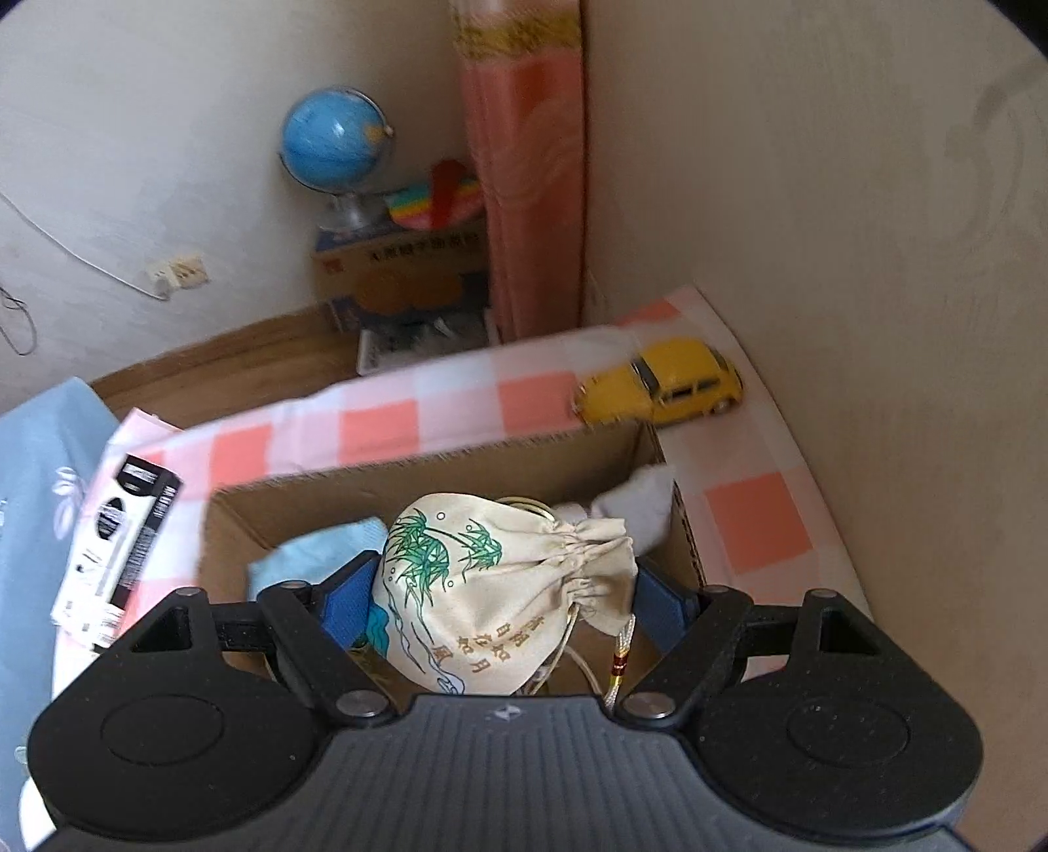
**Question:** Approaching the yellow toy car to sweep it apart from the cream drawstring pouch: come at it from the left or right, in camera terms?
A) right
B) left
**Answer:** B

**Question:** Scanning the image from right to left, is the yellow toy car passed before the globe?
A) no
B) yes
**Answer:** B

**Question:** To drag the globe away from the centre of the photo, which way should it be pulled, left or right?
A) right
B) left
**Answer:** B

**Question:** With a depth crop keeping only points closer than some threshold, which of the cream drawstring pouch or the globe could be kept while the other is removed?
A) the globe
B) the cream drawstring pouch
**Answer:** B

